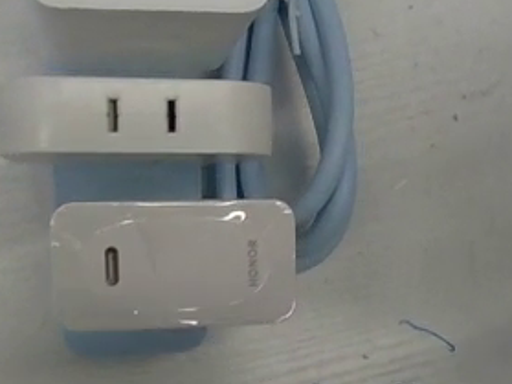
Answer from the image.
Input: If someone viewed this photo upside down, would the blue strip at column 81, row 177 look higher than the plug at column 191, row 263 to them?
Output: no
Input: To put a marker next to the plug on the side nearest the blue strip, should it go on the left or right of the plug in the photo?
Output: left
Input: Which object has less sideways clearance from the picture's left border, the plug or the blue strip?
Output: the blue strip
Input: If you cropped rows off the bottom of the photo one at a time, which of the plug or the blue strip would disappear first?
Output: the plug
